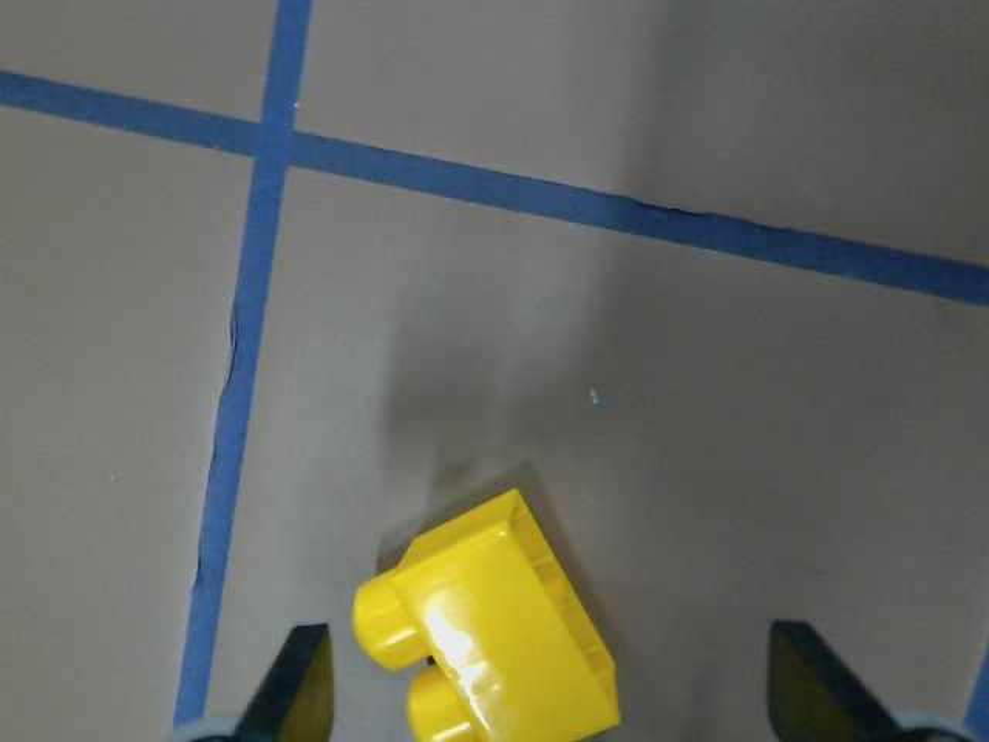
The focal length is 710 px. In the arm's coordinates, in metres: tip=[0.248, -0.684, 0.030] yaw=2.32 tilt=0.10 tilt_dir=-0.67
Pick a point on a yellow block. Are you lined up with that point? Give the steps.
Yellow block: pixel (486, 634)
Going straight down, the gripper lands at: (555, 611)
Gap right in the image ≈ -0.017 m
Gap up in the image ≈ -0.006 m
Image right, in the arm's axes = (cos(yaw), sin(yaw)) = (cos(2.32), sin(2.32)) = (-0.681, 0.732)
Image up, in the arm's axes = (-sin(yaw), cos(yaw)) = (-0.732, -0.681)
Move = gap right × image right + gap up × image up = -0.017 × (-0.681, 0.732) + (-0.006) × (-0.732, -0.681) = (0.016, -0.008) m
Goal = tip + move = (0.248, -0.684) + (0.016, -0.008) = (0.264, -0.692) m
Length of the move = √(0.016² + (-0.008)²) = 0.018 m
Lined up (within 0.02 m)? 0.018 < 0.02, so yes
